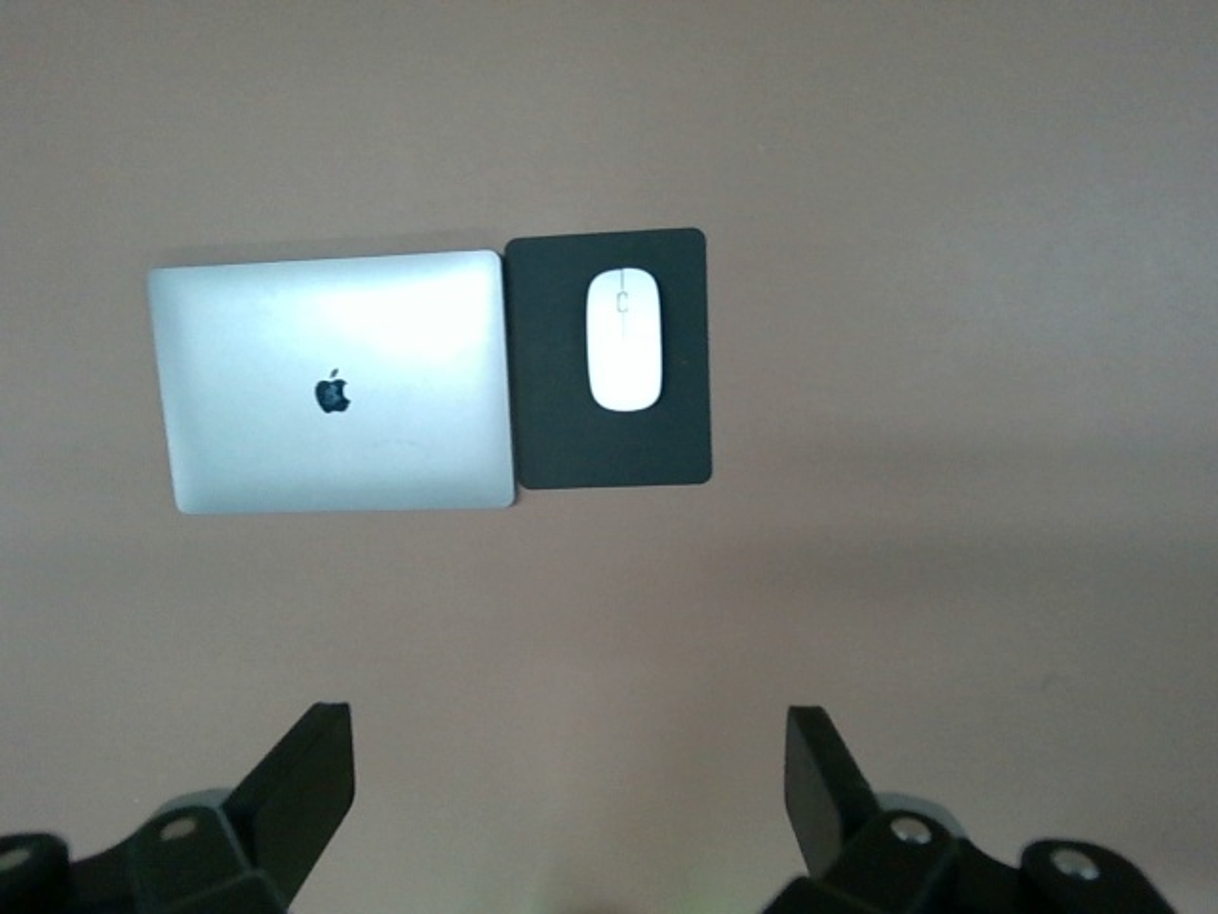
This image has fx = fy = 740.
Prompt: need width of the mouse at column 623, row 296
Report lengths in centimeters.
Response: 5.9 cm

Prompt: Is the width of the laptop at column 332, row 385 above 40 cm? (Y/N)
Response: N

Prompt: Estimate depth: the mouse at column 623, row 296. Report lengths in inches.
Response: 23.1 in

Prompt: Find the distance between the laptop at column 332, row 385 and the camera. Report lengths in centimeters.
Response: 61.9 cm

